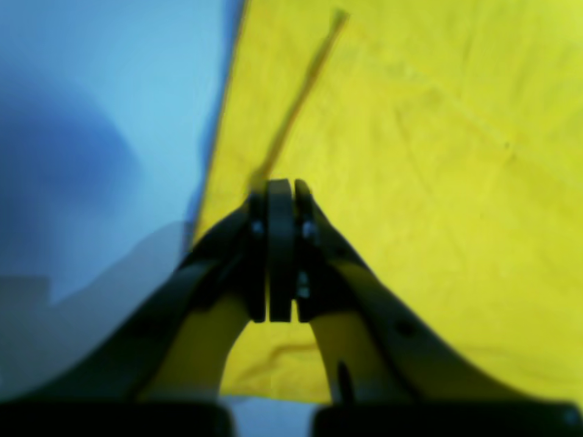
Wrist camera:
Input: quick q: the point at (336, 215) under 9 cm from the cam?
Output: No.
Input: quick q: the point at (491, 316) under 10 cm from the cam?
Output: No.
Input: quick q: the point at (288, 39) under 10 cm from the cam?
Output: No.
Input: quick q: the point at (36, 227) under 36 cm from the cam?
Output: Yes.
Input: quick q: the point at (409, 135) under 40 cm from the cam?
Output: Yes.
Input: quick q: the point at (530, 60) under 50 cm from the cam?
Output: Yes.
